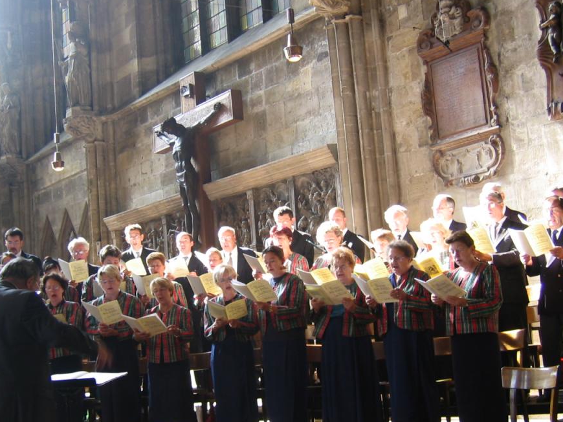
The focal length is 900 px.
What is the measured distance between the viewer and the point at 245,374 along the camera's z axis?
7.24m

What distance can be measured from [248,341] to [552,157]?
388cm

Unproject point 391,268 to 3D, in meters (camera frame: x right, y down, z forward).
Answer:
(0.88, 0.46, 7.18)

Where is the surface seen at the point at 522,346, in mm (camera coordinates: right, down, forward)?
(1728, 973, 6471)

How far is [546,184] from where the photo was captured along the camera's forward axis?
9261 mm

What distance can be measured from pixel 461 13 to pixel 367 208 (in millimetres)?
2453

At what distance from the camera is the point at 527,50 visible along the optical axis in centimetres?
947

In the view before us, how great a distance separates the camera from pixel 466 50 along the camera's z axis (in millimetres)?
10077

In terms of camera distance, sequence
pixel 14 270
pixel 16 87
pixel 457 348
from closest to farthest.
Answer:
pixel 14 270
pixel 457 348
pixel 16 87

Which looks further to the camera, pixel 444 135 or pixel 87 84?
pixel 87 84

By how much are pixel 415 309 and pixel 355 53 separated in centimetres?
521

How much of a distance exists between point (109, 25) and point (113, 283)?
9865 millimetres

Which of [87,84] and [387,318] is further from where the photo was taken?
[87,84]

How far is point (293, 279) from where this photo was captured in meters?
7.10

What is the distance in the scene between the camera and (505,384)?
213 inches

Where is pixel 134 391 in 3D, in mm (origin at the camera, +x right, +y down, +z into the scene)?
(-1243, 1535, 7545)

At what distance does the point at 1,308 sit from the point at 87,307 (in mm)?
2460

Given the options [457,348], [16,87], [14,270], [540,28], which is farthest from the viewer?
[16,87]

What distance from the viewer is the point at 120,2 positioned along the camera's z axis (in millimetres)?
16127

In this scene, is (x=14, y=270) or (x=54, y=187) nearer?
(x=14, y=270)

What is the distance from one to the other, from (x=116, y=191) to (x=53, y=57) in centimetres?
425

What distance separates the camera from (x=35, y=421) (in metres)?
4.70

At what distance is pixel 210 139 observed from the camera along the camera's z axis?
13.8 meters
